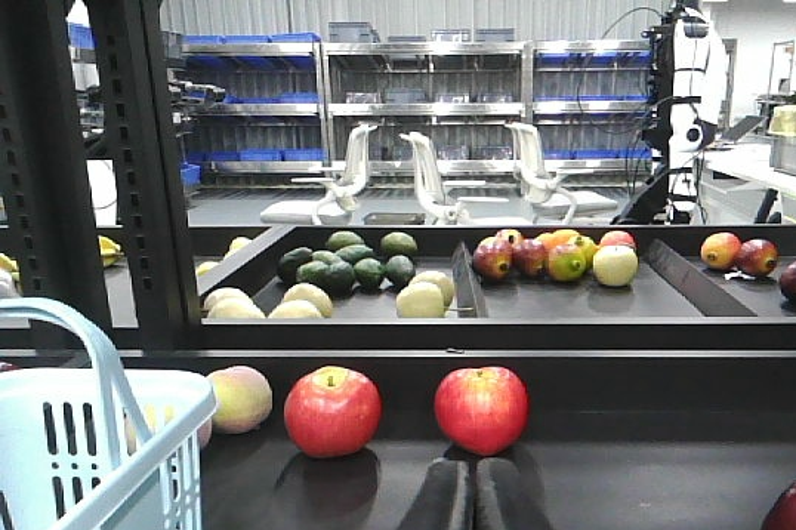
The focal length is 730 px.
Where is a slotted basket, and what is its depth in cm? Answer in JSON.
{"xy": [99, 495], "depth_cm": 40.7}
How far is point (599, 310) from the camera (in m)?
1.262
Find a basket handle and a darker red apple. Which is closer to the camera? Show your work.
Basket handle: at (31, 307), depth ~ 41.3 cm
Darker red apple: at (481, 403), depth ~ 74.0 cm
Compare the depths: 41.3 < 74.0
Closer to the camera: basket handle
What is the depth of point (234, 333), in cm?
96.4
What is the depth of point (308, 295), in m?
1.112
